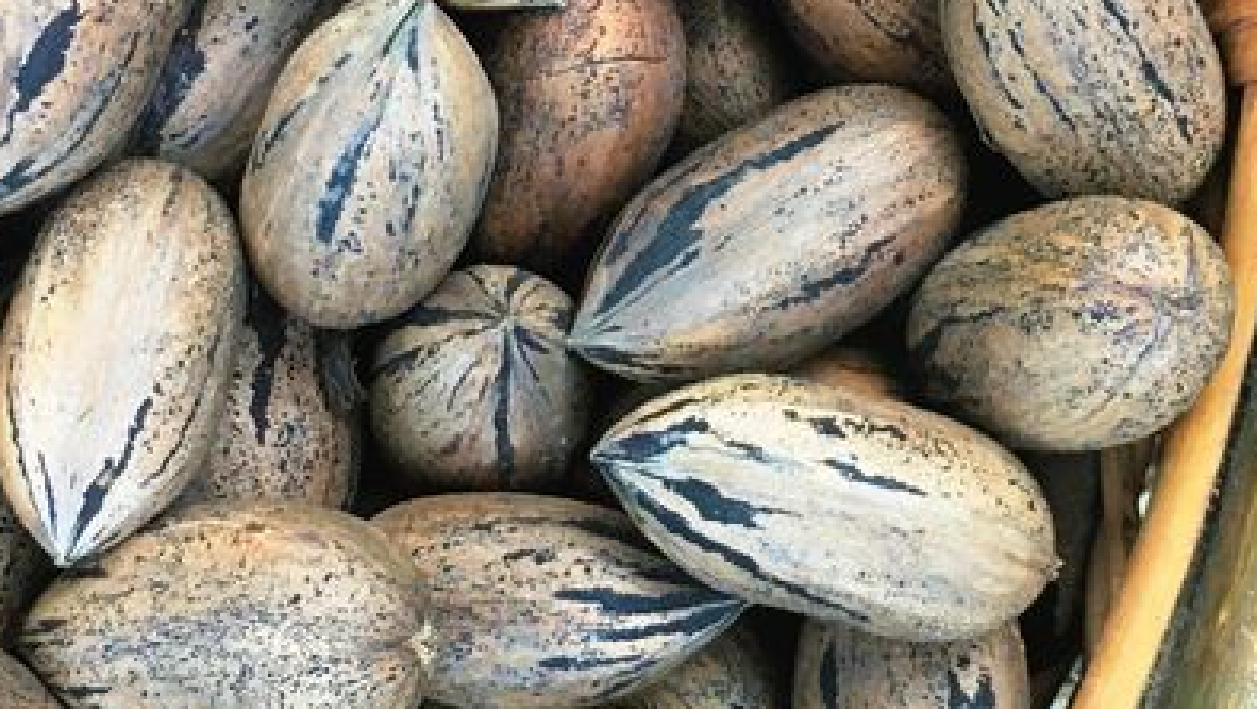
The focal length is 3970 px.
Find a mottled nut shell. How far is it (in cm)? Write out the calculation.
Pixel: (834, 506)
Edge pixels: (598, 445), (1057, 563)
Size in the image = √((1057 − 598)² + (563 − 445)²) = 474 px
Real size ≈ 4.3 cm
Distance from the camera = focal length × real size ÷ size in the image = 3970 × 4.3 ÷ 474 = 36.0 cm
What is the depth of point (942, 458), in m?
0.363
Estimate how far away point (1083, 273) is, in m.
0.364
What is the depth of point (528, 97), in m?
0.378
